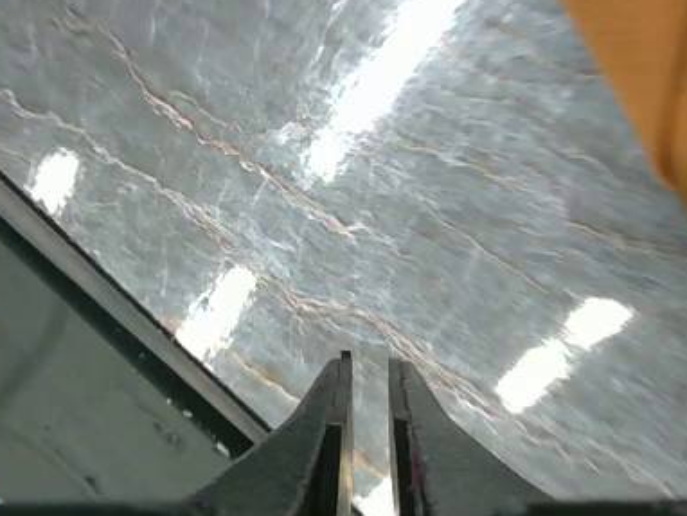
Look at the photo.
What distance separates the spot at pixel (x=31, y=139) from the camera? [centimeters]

23.7

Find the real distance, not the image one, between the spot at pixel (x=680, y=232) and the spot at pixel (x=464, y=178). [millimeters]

53

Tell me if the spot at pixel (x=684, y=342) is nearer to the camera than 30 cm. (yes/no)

Yes.

